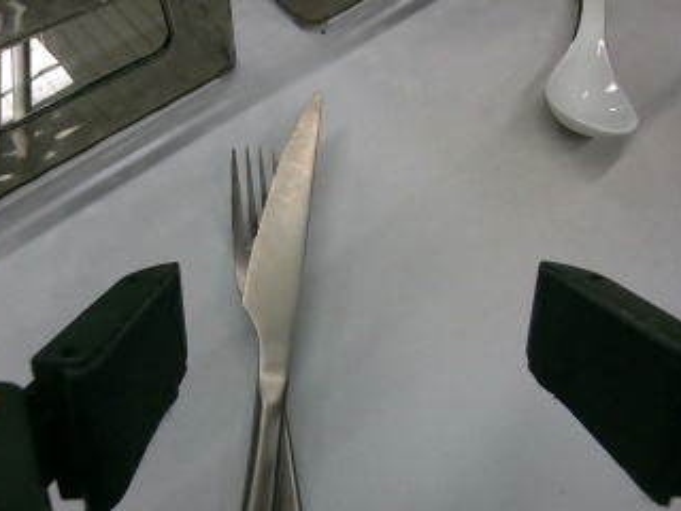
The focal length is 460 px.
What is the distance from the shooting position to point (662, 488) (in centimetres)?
7.1

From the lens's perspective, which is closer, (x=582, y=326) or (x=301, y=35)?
(x=582, y=326)

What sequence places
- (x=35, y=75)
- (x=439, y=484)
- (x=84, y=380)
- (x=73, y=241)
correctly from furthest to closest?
(x=35, y=75) > (x=73, y=241) > (x=439, y=484) > (x=84, y=380)

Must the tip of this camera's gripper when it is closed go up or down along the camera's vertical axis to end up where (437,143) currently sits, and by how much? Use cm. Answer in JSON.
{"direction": "up", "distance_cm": 6.1}

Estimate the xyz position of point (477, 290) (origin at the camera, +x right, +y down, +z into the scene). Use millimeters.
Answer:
(57, 15, 196)

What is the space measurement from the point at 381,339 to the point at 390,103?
11.9cm

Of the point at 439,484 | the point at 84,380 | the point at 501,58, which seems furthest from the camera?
the point at 501,58

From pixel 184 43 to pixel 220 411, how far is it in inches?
5.97

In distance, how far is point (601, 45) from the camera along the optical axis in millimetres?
243

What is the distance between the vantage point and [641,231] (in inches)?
8.49

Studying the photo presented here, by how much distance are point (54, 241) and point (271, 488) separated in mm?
131

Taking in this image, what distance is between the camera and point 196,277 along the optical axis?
0.19m

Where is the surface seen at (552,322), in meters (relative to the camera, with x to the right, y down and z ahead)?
(0.041, 0.013, 0.090)

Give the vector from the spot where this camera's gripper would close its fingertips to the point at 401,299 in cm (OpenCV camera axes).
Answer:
(2.0, 1.0, 7.7)

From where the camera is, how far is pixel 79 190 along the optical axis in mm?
195

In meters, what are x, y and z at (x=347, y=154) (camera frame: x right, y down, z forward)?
(0.003, -0.047, 0.216)

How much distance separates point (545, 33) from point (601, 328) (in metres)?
0.24

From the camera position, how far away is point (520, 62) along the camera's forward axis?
251 millimetres

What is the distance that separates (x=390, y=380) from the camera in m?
0.18

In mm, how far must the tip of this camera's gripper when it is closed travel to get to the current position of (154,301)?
50

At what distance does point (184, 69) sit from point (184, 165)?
4.3cm

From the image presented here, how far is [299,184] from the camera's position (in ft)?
0.60

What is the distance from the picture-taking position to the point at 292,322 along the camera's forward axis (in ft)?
0.55

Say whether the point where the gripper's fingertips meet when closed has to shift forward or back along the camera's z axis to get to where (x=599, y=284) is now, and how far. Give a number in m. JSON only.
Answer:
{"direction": "back", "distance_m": 0.029}

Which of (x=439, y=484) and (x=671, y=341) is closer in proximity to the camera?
(x=671, y=341)

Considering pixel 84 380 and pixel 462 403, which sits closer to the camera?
pixel 84 380

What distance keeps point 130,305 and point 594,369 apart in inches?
3.18
